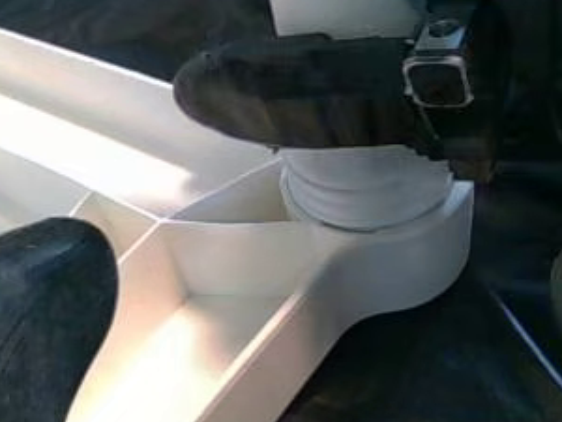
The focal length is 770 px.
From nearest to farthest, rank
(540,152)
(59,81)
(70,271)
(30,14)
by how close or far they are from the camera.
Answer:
(70,271) → (540,152) → (59,81) → (30,14)

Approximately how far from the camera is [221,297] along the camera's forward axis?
21.2cm

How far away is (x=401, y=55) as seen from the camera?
0.149 metres

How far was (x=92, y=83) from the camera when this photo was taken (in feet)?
0.895

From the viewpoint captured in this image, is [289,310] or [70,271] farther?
[289,310]

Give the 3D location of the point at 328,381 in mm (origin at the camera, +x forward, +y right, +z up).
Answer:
(192, 12, -43)

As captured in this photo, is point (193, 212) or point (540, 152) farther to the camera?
point (193, 212)

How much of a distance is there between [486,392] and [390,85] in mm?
80

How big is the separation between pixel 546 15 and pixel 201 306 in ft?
0.386

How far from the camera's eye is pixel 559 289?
0.346 feet

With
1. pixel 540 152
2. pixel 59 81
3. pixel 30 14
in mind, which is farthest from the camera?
pixel 30 14

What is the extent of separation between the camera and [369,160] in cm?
17.8

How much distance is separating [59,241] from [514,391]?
13.0 centimetres

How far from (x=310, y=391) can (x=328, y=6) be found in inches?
3.67

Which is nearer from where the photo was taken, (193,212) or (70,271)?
(70,271)

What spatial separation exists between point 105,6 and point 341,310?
21.5 centimetres

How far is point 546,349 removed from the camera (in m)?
0.187

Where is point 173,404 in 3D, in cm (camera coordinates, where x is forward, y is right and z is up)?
(19.1, -2.7, -4.8)

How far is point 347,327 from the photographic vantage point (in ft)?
0.660

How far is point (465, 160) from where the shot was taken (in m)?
0.154

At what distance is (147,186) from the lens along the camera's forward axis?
0.829 feet

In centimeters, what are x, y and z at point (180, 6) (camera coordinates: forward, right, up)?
(33.3, -4.4, 9.0)

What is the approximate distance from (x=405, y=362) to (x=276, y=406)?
3.4 cm
